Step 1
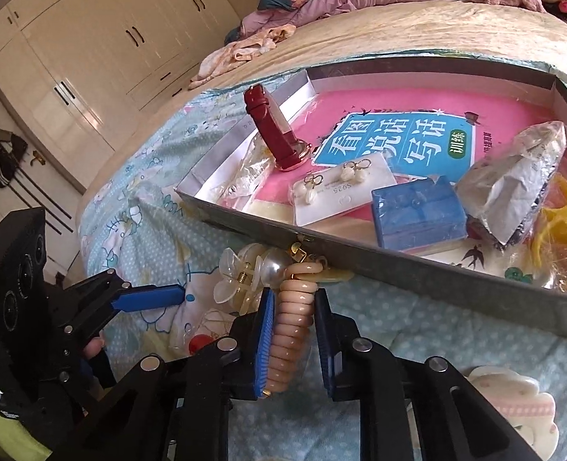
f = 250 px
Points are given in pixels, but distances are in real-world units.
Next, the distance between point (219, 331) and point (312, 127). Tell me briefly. Roughly 20.0cm in a straight line.
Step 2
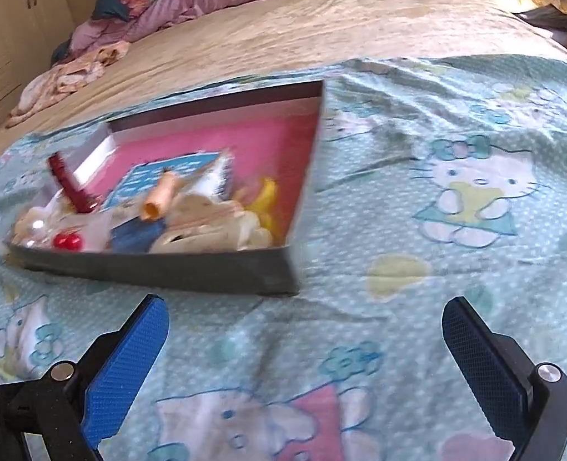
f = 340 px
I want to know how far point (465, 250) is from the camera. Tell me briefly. It's 18.2cm away.
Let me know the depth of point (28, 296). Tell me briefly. 24.8cm.
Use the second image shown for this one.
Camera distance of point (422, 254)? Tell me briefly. That's 18.9cm.
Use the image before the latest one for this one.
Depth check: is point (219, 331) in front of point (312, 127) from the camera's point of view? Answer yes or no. yes
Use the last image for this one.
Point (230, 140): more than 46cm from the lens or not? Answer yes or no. no
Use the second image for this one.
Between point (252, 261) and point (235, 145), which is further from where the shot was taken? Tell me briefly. Point (235, 145) is further.
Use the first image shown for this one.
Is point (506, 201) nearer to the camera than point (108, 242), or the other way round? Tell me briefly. Closer: point (506, 201)
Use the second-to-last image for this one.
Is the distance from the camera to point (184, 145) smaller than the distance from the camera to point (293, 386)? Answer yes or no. no
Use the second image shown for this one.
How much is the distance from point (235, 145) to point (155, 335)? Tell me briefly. Roughly 26.0cm in a straight line.
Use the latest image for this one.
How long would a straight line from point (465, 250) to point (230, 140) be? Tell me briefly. Roughly 25.2cm in a straight line.
